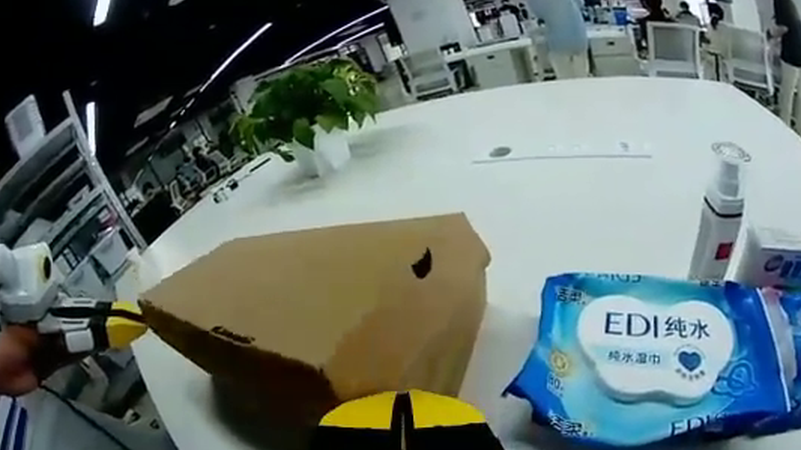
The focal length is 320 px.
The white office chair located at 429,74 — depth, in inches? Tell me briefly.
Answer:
115.0 inches or so.
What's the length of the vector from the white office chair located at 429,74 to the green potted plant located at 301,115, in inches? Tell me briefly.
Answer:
Close to 110.7 inches.
